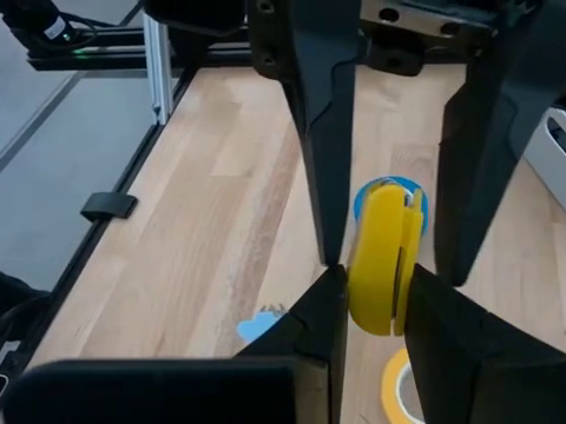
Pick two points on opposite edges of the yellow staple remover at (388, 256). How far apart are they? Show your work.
Physical size ~ 1.6 cm
Edge pixels: (352, 252), (415, 259)
Size in the image = sqrt((415 - 352)**2 + (259 - 252)**2) = 63 px
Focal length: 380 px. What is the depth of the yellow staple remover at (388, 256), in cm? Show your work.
Depth = focal length * physical size / size in the image = 380 * 1.6 / 63 = 9.7 cm
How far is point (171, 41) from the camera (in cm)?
48.7
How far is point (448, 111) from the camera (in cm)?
13.8
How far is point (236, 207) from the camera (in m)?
0.38
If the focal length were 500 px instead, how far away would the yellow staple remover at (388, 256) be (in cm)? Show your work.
Depth = focal length * physical size / size in the image = 500 * 1.6 / 63 = 12.7 cm
